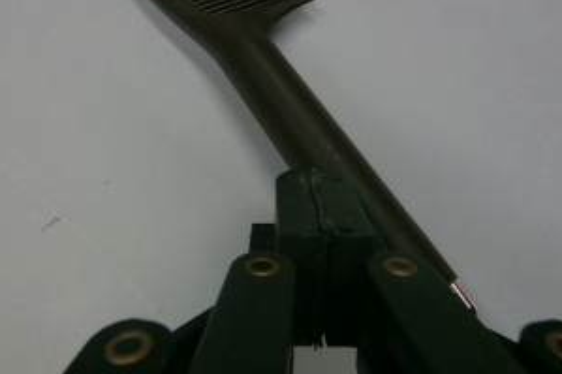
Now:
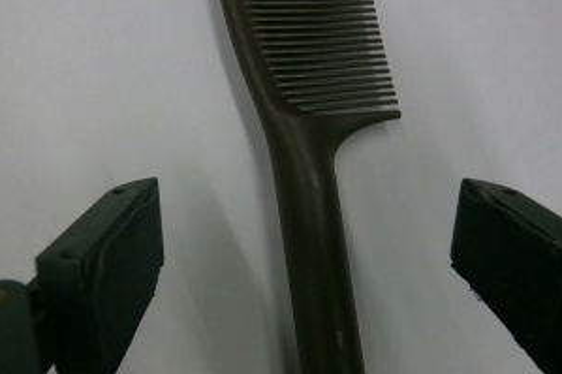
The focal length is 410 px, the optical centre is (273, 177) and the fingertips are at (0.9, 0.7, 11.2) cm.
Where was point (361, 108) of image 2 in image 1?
out of view
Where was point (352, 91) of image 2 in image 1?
out of view
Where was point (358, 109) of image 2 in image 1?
[273, 0]
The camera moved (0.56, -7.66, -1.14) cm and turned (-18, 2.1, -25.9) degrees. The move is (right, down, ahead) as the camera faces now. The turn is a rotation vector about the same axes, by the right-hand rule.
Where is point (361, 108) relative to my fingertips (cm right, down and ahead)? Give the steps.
Same point in image 1: out of view, so can't triangulate
Estimated depth ≈ 13.2 cm
Right of the camera = (x - centre x) · depth / focal length = (361 - 273) · 13.2 / 410 = 2.8 cm
Down from the camera = (y - centre y) · depth / focal length = (108 - 177) · 13.2 / 410 = -2.2 cm
From the fingertips = (right, down, depth) - fingertips = (2.8, -2.2, 13.2) - (0.9, 0.7, 11.2) = (1.9, -2.9, 2.0) cm
Would closing now pinch that exact spot? no
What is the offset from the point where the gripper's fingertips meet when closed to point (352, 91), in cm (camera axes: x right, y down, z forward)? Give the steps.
Same point in image 1: out of view, so can't triangulate
Estimated depth ≈ 13.2 cm
Right of the camera = (x - centre x) · depth / focal length = (352 - 273) · 13.2 / 410 = 2.5 cm
Down from the camera = (y - centre y) · depth / focal length = (91 - 177) · 13.2 / 410 = -2.8 cm
From the fingertips = (right, down, depth) - fingertips = (2.5, -2.8, 13.2) - (0.9, 0.7, 11.2) = (1.6, -3.5, 2.0) cm
Would closing now pinch that exact spot? no
